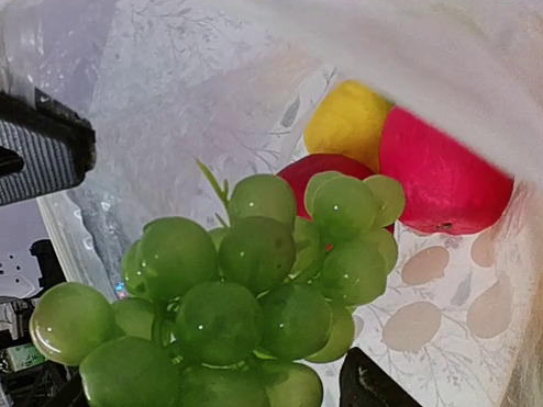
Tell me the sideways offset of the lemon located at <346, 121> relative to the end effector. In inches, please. right: 3.0 in
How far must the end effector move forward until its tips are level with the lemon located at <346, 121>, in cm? 15.2 cm
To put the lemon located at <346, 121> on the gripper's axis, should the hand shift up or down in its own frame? up
